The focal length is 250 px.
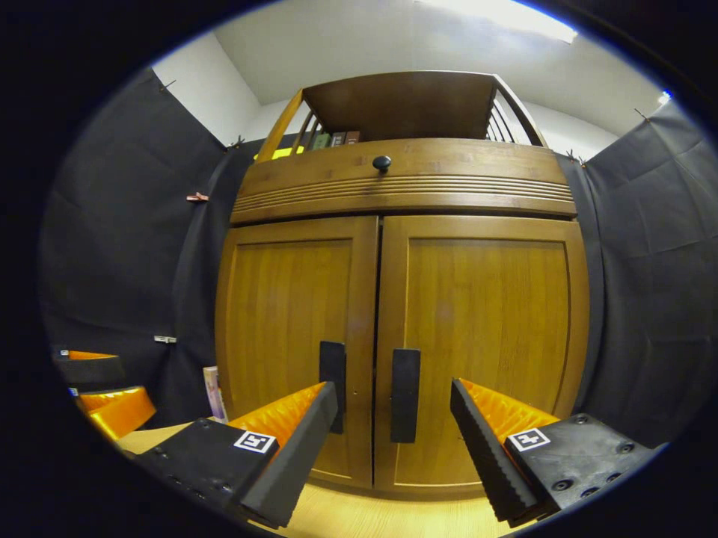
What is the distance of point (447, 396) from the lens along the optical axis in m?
0.24

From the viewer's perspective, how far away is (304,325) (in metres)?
0.31

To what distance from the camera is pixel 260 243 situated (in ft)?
1.16

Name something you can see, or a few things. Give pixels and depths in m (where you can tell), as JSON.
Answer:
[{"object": "pale wooden floor", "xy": [375, 515]}, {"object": "shoe cabinet", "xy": [401, 194], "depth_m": 0.305}, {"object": "small dark knob", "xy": [382, 161], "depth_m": 0.307}]

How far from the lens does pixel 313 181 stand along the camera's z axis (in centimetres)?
35.4

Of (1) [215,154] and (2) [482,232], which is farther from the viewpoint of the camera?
(1) [215,154]

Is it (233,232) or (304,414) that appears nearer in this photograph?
(304,414)

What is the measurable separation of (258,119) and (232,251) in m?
1.55

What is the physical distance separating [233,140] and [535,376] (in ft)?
5.51

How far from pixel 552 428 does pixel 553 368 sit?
230 millimetres

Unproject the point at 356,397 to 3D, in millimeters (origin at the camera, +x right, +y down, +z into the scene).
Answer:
(-9, 189, 270)

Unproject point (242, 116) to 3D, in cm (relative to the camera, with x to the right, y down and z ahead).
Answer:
(-83.9, -115.9, 117.4)

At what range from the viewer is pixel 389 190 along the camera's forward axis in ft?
1.02

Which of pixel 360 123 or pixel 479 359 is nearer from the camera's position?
pixel 479 359

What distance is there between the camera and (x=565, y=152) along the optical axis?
81.8 cm

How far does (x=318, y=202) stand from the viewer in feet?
1.10

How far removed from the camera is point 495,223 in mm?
259

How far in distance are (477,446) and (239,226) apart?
17.53 inches
